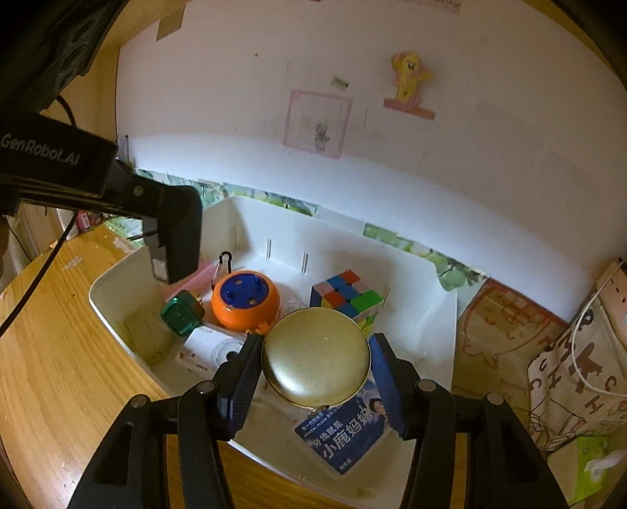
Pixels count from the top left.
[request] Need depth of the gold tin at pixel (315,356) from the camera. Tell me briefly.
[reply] The estimated depth of the gold tin at pixel (315,356) from the camera is 0.106 m.
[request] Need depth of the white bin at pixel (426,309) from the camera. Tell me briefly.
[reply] The estimated depth of the white bin at pixel (426,309) from the camera is 0.275 m.
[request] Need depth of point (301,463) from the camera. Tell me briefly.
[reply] The estimated depth of point (301,463) from the camera is 0.155 m.
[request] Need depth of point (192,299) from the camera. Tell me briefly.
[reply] The estimated depth of point (192,299) from the camera is 0.226 m.
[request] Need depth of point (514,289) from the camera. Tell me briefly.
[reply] The estimated depth of point (514,289) from the camera is 0.217 m.
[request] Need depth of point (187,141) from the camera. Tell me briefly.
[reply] The estimated depth of point (187,141) from the camera is 0.300 m.
